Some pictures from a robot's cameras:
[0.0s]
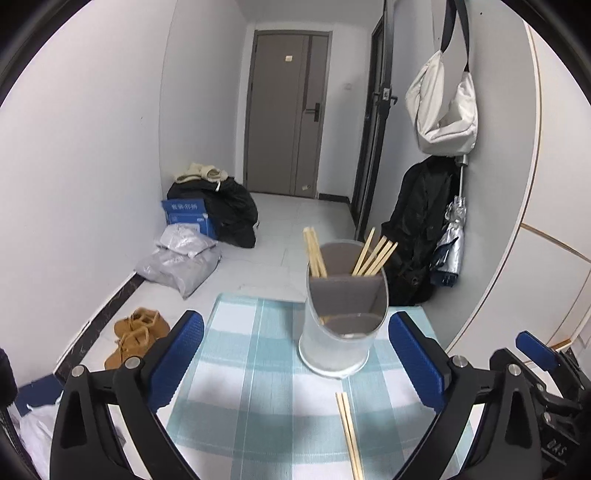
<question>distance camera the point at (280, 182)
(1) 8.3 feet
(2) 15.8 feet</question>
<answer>(1)</answer>
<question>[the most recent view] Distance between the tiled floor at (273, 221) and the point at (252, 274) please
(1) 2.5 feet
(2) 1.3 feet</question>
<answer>(1)</answer>
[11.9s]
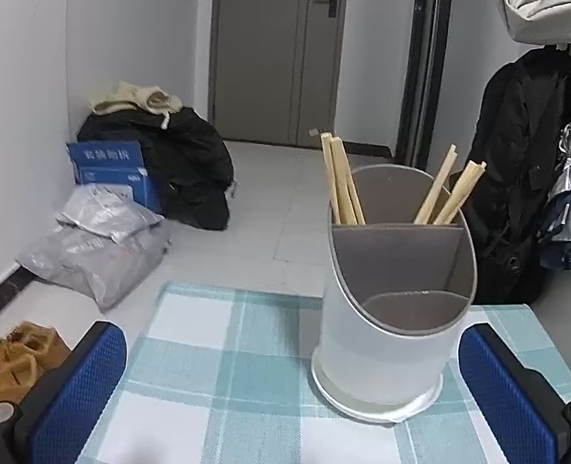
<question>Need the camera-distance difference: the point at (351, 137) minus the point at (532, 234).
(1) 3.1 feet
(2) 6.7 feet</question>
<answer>(2)</answer>
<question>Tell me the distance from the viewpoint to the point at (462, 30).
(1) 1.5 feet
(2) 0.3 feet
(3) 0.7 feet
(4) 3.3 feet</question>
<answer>(4)</answer>
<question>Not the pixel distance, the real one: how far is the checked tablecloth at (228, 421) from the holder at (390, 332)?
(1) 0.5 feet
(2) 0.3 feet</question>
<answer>(1)</answer>
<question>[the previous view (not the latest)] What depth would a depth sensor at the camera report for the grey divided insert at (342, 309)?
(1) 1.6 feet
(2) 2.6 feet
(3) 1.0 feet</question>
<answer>(3)</answer>
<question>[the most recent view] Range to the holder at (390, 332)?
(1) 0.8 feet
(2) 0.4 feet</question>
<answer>(1)</answer>
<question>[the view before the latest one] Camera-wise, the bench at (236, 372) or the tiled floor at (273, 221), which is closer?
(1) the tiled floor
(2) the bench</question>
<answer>(2)</answer>
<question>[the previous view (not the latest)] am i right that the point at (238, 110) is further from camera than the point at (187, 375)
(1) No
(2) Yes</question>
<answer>(2)</answer>
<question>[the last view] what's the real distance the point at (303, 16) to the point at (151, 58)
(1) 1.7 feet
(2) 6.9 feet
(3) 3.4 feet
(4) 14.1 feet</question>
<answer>(3)</answer>
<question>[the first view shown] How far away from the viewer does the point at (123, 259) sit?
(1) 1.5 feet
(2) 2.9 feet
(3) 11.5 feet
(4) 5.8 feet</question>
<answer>(2)</answer>
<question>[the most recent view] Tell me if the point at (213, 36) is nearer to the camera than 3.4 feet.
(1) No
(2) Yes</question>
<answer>(1)</answer>
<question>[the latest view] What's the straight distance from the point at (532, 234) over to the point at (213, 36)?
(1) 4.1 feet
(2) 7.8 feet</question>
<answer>(2)</answer>
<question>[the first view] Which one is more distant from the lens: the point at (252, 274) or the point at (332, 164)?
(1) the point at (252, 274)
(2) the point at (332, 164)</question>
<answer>(2)</answer>
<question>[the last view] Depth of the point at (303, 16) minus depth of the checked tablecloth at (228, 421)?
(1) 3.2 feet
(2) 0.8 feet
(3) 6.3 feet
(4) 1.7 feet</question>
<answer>(3)</answer>
